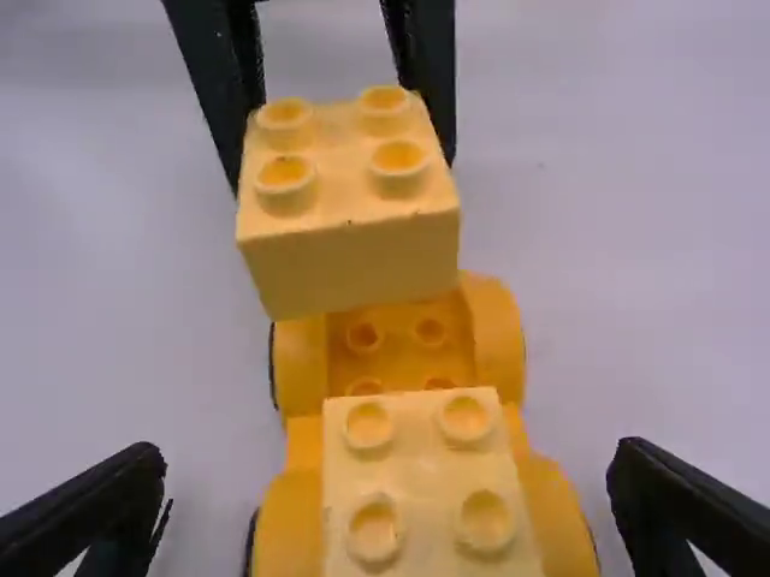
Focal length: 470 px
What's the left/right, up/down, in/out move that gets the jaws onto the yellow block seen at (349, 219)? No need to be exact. left 0 in, up 2 in, back 0 in
